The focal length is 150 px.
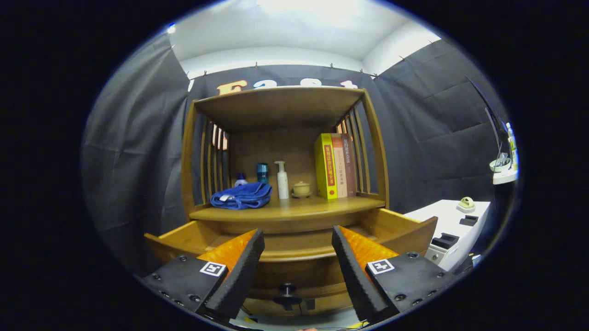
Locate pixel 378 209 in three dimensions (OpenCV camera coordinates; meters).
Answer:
(0.218, 0.119, 0.359)

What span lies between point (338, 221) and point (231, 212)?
1.121 ft

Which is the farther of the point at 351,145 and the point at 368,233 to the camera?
the point at 351,145

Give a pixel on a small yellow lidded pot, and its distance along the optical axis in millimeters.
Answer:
[301, 189], 658 millimeters

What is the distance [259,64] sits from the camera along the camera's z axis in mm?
1567

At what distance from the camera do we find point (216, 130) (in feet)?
1.983

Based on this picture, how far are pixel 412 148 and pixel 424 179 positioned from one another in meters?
0.414

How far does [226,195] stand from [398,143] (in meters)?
1.705

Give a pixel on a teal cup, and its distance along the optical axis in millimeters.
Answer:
[262,172], 690 millimeters

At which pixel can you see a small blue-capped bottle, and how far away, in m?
(239, 179), 0.685 m

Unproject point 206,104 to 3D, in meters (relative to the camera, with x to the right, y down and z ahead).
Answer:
(-0.328, -0.273, 0.412)

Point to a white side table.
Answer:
(453, 230)

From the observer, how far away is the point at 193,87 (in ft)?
4.078

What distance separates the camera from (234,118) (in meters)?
0.584

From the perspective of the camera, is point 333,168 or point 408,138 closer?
point 333,168

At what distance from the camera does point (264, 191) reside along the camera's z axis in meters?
0.517

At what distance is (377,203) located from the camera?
1.181 feet

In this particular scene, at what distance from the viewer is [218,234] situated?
0.418 m

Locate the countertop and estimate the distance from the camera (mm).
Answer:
[294,211], 384 mm

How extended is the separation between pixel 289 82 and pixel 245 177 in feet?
4.836

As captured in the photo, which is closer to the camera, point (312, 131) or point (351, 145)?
point (351, 145)

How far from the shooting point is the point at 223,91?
4.522 ft

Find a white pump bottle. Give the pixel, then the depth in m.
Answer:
[281, 180], 0.702 m
